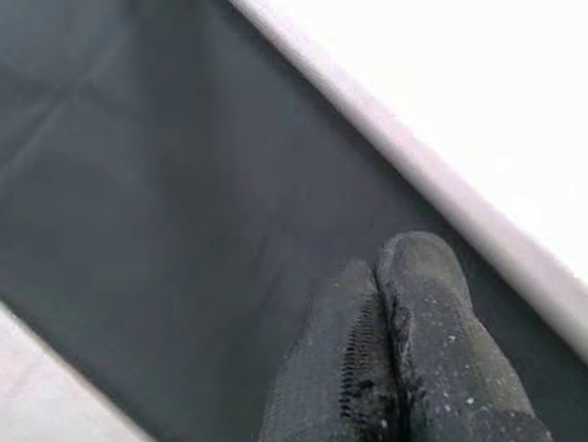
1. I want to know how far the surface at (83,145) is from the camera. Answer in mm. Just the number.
234
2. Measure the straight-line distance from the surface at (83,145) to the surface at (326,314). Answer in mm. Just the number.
194
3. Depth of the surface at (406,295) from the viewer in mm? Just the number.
71
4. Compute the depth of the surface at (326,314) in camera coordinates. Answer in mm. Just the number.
73
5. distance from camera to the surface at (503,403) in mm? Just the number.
57
